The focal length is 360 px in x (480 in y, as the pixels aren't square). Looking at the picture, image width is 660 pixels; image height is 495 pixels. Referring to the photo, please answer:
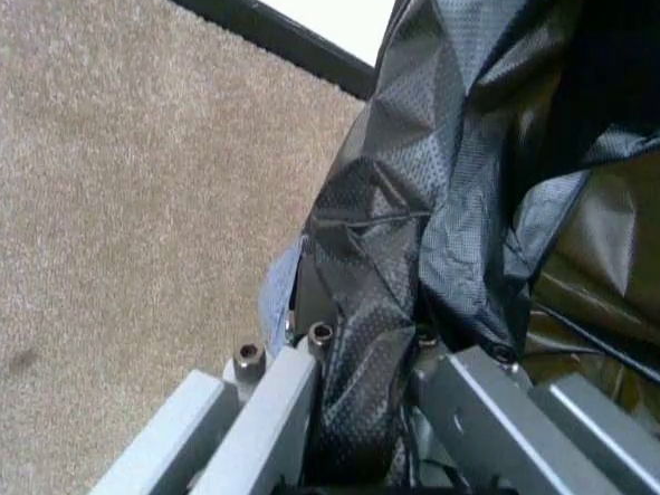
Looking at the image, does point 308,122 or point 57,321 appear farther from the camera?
point 308,122

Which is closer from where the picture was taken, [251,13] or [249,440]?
[249,440]

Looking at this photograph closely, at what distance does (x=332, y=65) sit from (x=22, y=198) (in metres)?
0.377

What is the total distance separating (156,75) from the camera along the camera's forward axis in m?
0.398

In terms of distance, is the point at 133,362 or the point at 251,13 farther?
the point at 251,13

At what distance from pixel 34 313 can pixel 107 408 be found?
0.294ft

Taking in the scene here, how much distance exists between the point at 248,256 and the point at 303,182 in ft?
0.373

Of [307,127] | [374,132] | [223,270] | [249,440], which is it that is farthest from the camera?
[307,127]

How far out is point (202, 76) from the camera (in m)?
0.428

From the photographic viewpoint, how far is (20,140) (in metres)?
0.320

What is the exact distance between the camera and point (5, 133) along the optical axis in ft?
1.029

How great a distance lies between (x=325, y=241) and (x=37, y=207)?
347mm

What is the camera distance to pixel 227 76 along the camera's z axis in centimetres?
44.6

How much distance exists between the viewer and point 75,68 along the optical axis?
1.155ft

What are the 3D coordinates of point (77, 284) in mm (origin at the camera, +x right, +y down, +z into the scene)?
(-237, 26, 330)

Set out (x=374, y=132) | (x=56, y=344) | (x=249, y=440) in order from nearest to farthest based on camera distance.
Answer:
(x=249, y=440), (x=374, y=132), (x=56, y=344)

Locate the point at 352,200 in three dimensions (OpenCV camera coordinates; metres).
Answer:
(0.006, -0.010, 0.101)

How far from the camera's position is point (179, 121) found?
40.7 centimetres

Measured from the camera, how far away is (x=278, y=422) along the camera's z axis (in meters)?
0.070

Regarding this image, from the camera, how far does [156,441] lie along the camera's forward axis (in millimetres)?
67

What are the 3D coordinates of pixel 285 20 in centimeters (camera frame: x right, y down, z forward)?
(-5.6, -21.0, 44.4)

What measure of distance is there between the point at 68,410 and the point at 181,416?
12.74 inches

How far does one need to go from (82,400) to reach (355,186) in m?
0.339
